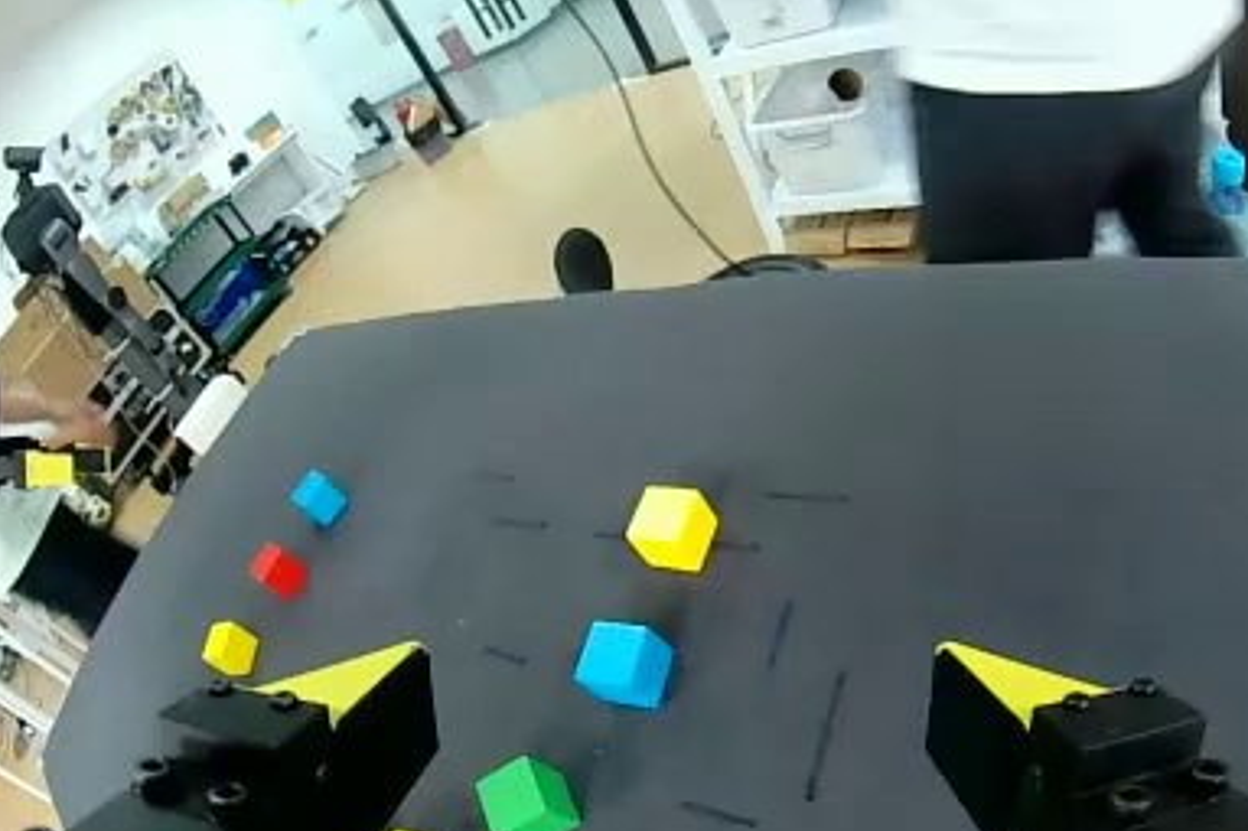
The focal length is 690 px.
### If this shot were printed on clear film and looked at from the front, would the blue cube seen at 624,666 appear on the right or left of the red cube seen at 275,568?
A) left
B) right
B) right

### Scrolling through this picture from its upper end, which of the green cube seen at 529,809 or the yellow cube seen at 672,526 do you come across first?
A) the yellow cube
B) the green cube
A) the yellow cube

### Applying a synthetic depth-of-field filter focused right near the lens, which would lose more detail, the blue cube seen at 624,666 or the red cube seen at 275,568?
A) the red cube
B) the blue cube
A) the red cube

